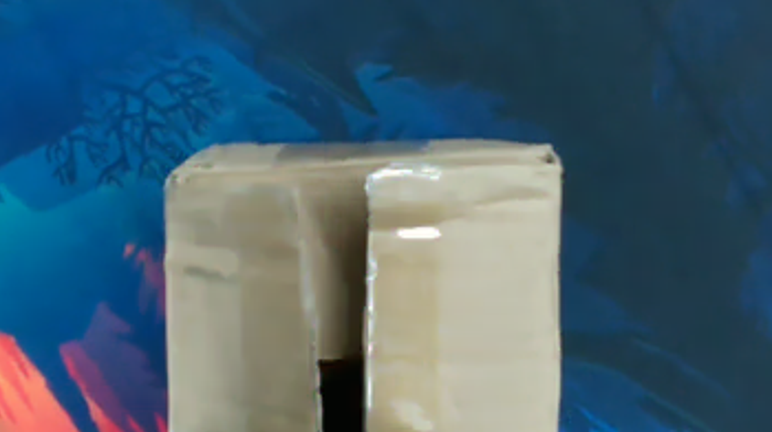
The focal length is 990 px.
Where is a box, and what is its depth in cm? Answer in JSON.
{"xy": [294, 281], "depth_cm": 22.0}
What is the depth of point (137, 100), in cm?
41.2
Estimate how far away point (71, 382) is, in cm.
42.1
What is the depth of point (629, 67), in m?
0.412
